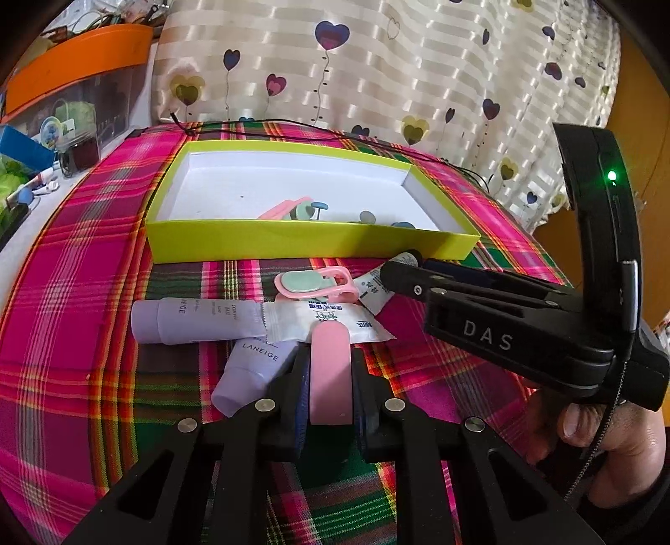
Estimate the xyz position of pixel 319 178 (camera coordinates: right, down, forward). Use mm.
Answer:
(-15, -123, 273)

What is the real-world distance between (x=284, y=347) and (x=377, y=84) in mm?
551

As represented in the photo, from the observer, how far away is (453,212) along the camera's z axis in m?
0.254

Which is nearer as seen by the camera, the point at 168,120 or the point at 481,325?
the point at 481,325

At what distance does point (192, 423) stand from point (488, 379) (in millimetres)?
182

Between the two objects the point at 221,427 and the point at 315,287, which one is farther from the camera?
the point at 315,287

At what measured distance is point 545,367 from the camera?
6.3 centimetres

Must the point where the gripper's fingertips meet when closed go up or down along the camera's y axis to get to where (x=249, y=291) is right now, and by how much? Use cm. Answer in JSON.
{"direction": "up", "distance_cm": 3.2}

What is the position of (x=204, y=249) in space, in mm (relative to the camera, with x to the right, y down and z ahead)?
(-82, -25, 151)

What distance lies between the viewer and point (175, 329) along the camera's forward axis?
0.105 m

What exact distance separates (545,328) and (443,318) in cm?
4.2

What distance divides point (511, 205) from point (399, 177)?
75.3 centimetres

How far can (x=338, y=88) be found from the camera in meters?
0.406

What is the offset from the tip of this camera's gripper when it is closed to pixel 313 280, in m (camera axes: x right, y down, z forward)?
(-0.011, -0.039, 0.013)

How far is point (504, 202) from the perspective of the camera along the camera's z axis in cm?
73.2

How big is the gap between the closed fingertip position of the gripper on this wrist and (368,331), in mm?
26

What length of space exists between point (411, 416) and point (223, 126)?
1.590 ft

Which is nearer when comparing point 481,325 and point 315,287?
point 481,325

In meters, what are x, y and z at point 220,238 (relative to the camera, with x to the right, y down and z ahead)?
(-0.069, -0.030, 0.149)

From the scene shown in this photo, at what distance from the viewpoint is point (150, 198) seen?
18.6 centimetres

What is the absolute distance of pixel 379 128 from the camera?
0.499 metres

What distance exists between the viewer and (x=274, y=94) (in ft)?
1.317

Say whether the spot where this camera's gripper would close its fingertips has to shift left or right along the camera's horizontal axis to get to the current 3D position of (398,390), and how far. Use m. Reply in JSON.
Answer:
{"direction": "right", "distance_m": 0.038}

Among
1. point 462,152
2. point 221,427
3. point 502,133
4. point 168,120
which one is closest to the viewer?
point 221,427

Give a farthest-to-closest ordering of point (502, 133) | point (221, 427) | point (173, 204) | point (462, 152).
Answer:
1. point (462, 152)
2. point (502, 133)
3. point (173, 204)
4. point (221, 427)

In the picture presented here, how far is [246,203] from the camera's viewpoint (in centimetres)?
20.9

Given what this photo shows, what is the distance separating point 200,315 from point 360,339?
0.274 ft
